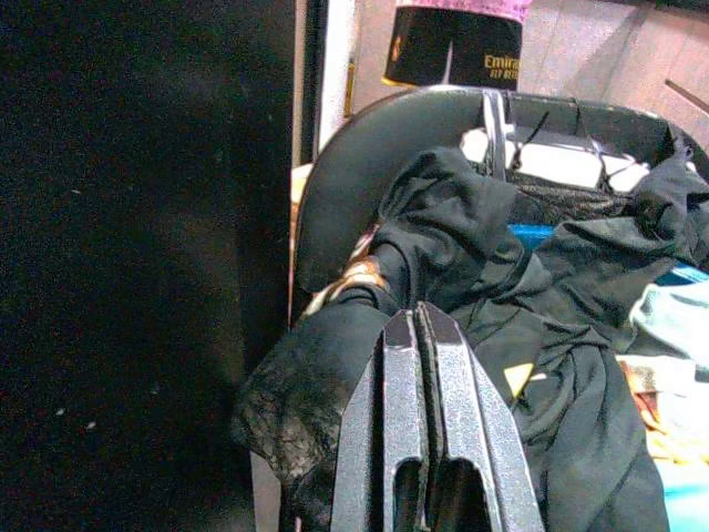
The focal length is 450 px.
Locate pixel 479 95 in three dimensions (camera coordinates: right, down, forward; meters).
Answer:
(0.104, -0.144, 0.371)

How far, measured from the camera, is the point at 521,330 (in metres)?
0.293

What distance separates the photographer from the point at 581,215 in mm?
326

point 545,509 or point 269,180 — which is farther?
point 269,180

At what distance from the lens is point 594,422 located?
0.836 ft

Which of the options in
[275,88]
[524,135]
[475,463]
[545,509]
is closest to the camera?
[475,463]

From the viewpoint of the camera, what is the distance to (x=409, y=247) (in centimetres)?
27.3

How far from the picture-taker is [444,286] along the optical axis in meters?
0.290

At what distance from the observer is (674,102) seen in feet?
3.675

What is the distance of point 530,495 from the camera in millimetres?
64

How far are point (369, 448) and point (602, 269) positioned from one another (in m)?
0.301

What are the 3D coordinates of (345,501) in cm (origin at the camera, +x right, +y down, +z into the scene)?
(-0.2, 3.4, 6.5)

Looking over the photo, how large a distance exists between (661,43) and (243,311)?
1482 millimetres

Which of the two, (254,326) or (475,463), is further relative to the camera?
(254,326)

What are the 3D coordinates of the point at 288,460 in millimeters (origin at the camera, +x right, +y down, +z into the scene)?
(-31, 90, 207)

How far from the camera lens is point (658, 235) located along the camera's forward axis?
298 millimetres

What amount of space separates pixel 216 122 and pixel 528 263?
226 millimetres

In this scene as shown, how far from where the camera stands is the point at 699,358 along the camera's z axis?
28.5 centimetres

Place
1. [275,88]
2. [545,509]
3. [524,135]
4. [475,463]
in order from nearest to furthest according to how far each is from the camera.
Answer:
[475,463] < [545,509] < [275,88] < [524,135]

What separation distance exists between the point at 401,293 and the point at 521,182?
15.1 centimetres

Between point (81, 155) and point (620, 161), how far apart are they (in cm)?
37.7

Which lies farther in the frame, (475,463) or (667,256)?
(667,256)

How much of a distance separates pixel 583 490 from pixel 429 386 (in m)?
0.210
